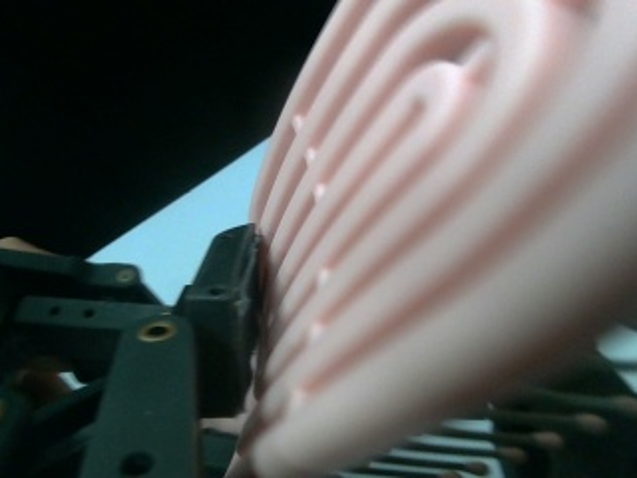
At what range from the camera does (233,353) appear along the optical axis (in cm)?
7.7

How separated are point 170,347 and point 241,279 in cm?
1.9

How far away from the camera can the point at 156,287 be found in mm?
363

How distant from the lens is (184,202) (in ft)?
1.517

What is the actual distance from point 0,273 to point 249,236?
88 mm

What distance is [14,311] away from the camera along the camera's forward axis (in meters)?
0.124

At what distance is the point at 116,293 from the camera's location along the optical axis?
0.134m

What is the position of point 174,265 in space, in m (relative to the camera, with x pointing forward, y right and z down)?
(0.379, -0.130, 0.024)

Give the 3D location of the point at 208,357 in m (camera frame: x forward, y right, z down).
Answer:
(0.077, -0.020, 0.022)

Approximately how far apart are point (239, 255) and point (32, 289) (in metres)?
0.086

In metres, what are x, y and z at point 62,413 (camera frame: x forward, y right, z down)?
(0.059, -0.036, 0.025)

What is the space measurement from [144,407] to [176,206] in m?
0.434

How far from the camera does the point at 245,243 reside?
0.092 m

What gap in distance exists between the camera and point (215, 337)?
76 mm

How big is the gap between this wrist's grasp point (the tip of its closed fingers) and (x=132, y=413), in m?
0.066

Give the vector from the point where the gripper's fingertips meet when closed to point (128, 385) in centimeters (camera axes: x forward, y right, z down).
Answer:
(-5.5, -2.6, 1.4)

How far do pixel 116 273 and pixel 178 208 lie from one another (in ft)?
1.098

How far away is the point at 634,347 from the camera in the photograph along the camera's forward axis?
0.221 metres

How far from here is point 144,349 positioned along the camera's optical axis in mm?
65

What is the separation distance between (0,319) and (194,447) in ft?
0.338
